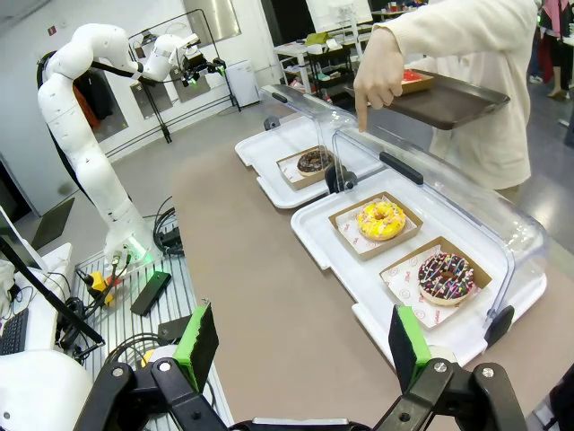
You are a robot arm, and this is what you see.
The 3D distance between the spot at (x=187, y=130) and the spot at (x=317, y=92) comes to 1.82 m.
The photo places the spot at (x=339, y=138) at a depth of 0.61 m.
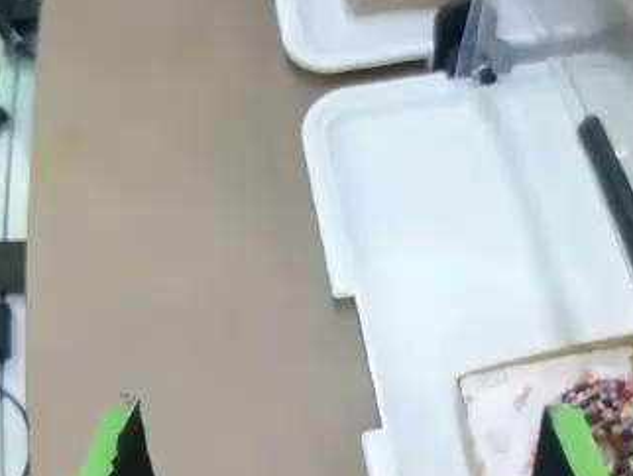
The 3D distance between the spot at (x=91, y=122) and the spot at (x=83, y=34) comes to 0.12 m.
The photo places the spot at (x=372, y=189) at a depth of 0.55 m.
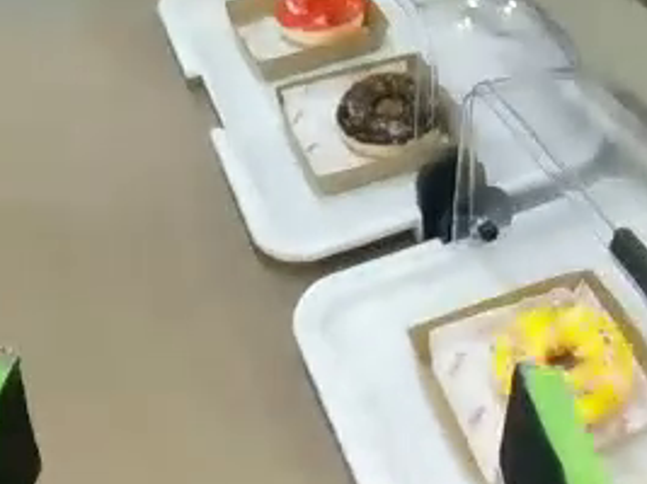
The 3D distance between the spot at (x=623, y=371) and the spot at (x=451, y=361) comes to 0.12 m.
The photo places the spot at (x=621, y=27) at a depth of 2.28 m.
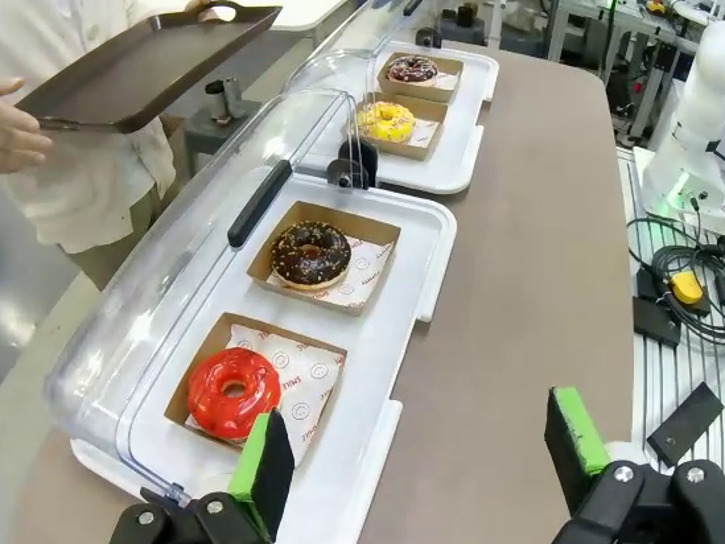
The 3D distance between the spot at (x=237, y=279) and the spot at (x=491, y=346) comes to 0.30 m.
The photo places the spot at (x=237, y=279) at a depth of 0.56 m.
